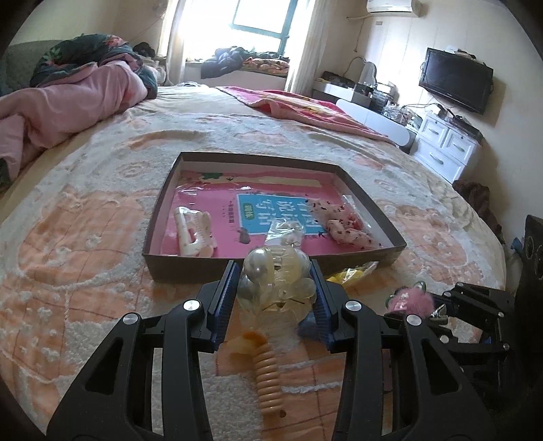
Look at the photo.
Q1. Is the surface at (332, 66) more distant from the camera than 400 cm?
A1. no

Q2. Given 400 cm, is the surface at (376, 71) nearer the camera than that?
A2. yes

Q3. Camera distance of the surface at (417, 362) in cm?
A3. about 4.2 cm

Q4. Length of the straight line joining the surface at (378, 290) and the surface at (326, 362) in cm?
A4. about 11.2 cm

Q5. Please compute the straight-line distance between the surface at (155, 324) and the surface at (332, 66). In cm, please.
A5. about 341.7 cm

